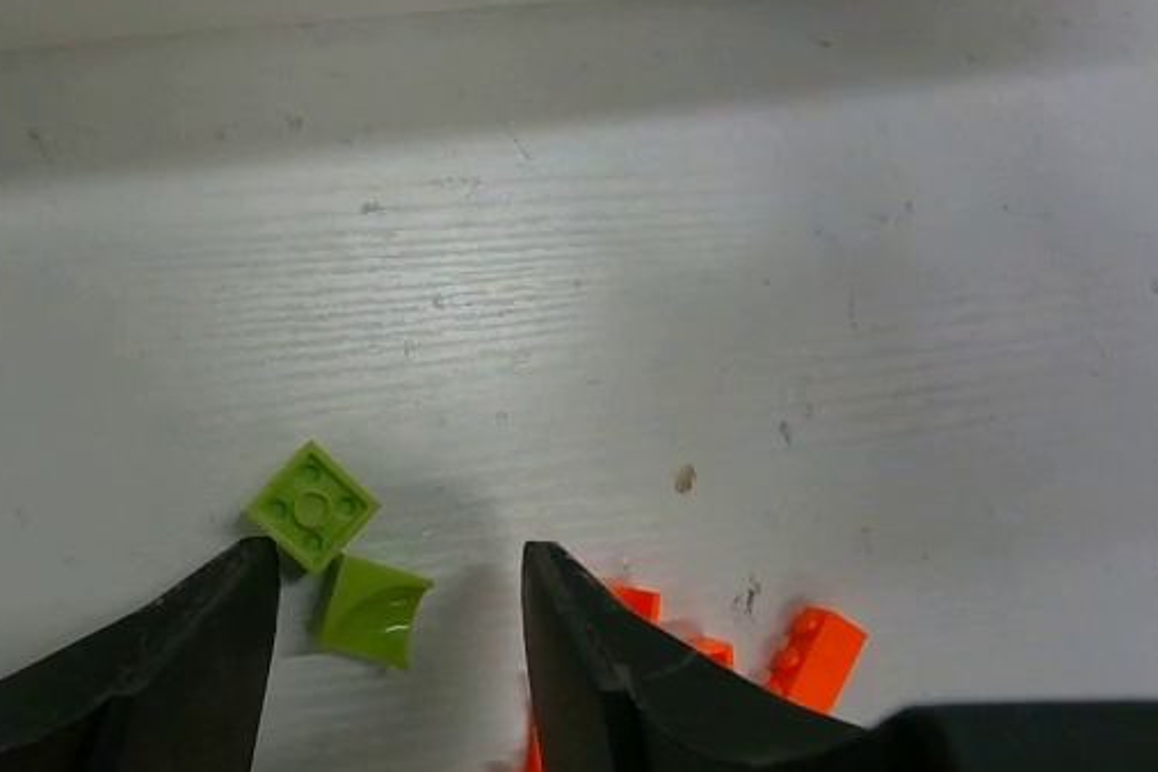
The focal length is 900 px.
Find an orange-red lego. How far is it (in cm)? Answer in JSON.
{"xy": [814, 665], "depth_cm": 17.1}
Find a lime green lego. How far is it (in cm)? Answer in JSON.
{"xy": [311, 508], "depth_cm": 15.0}
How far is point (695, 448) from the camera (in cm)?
17.5
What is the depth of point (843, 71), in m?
0.19
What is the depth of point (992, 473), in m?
0.19
